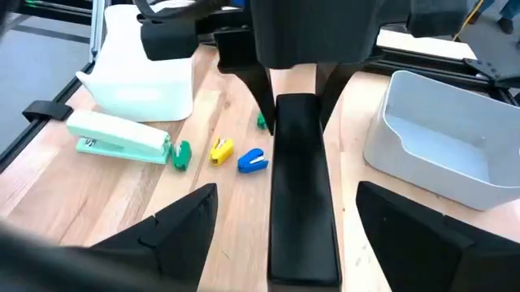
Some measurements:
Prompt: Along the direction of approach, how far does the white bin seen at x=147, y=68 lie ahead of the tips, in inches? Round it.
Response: 10

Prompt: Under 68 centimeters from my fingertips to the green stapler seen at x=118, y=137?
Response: yes

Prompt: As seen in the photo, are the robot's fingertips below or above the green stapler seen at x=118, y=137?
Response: below

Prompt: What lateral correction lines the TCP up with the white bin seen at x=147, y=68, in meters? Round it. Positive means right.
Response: -0.16

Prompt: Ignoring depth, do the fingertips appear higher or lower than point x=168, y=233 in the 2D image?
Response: higher

